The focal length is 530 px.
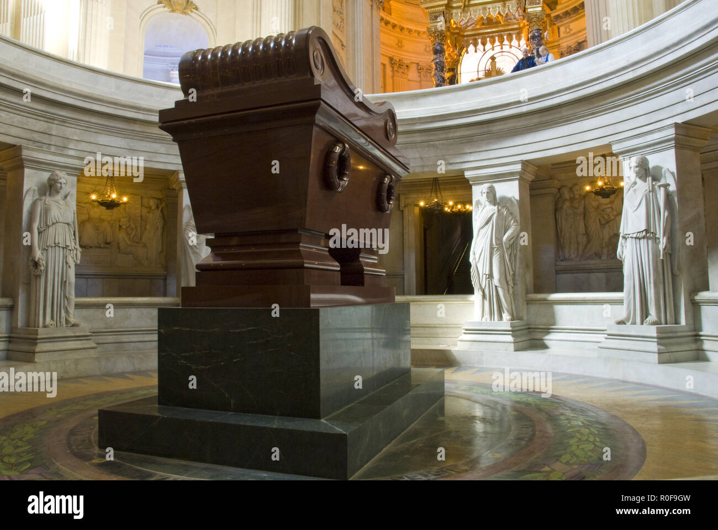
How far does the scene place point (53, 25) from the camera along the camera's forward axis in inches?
451

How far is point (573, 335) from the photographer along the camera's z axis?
816 centimetres

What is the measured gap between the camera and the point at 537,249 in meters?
10.6

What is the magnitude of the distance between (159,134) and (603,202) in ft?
27.2

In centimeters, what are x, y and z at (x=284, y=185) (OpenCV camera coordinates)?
(-41, -43, 287)

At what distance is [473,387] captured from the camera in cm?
535

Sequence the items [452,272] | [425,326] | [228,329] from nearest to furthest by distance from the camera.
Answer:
[228,329], [425,326], [452,272]

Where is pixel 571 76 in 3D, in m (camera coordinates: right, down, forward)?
(3.35, -2.97, 8.30)

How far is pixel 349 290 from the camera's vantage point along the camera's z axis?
3.30 metres

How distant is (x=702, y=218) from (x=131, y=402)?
6891 mm

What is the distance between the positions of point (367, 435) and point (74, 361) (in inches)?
237

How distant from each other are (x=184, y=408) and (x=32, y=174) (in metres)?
6.26

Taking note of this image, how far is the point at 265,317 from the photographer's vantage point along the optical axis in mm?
2689

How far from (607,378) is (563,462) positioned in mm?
4114

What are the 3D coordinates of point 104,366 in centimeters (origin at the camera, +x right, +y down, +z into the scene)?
(-360, 143, 745)

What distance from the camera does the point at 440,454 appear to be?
8.97 feet

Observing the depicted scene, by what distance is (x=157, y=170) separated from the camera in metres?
9.27

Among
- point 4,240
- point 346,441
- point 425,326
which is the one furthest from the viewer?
point 425,326

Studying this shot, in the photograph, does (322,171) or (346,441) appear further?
(322,171)

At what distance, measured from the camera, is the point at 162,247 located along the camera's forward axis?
445 inches

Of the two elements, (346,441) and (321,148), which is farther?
(321,148)

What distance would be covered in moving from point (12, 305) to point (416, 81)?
18.4 meters

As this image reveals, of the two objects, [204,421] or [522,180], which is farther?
[522,180]
